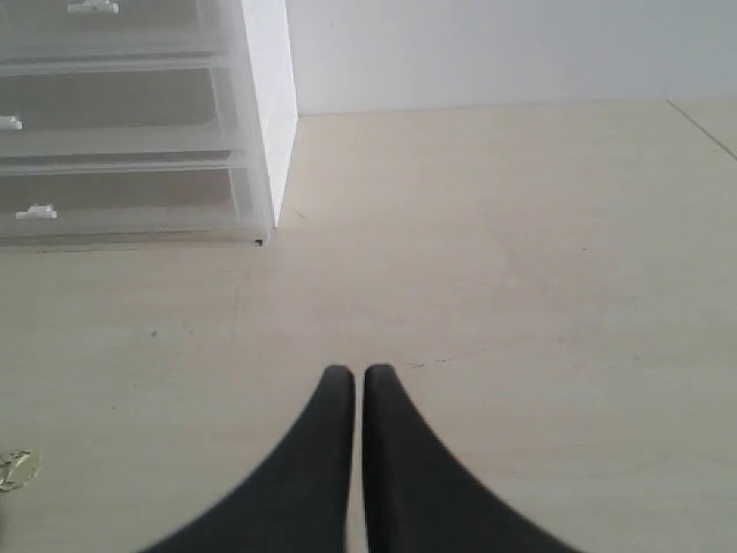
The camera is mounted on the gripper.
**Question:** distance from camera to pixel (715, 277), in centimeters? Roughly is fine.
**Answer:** From the viewpoint of this photo, pixel (715, 277) is 40 cm away.

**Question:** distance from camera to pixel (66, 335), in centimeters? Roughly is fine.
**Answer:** From the viewpoint of this photo, pixel (66, 335) is 38 cm away.

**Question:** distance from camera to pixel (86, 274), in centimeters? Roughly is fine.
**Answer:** From the viewpoint of this photo, pixel (86, 274) is 44 cm away.

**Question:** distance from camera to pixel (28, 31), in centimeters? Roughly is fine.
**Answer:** From the viewpoint of this photo, pixel (28, 31) is 38 cm away.

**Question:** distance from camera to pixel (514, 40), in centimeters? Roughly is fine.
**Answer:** From the viewpoint of this photo, pixel (514, 40) is 62 cm away.

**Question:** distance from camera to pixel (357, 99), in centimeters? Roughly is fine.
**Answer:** From the viewpoint of this photo, pixel (357, 99) is 66 cm away.

